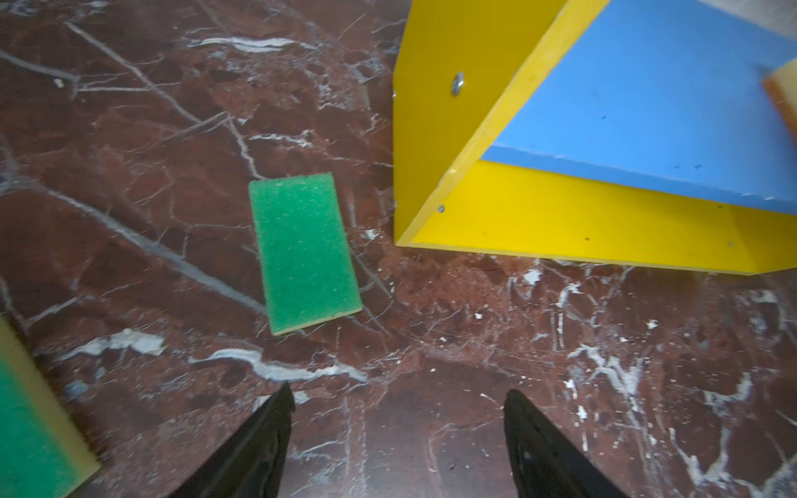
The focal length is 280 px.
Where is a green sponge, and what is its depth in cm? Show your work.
Position in the image: (311, 289)
Opposite edges: (289, 178), (317, 322)
Apparent size = √((317 − 289)² + (322 − 178)²) = 147 px
Physical size ≈ 11.4 cm
Depth = focal length × physical size / apparent size = 280 × 11.4 / 147 = 21.7 cm
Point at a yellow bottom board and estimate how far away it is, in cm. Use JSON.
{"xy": [519, 211], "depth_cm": 29.9}
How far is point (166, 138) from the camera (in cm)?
24.0
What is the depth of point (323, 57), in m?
0.311
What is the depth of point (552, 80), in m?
0.164
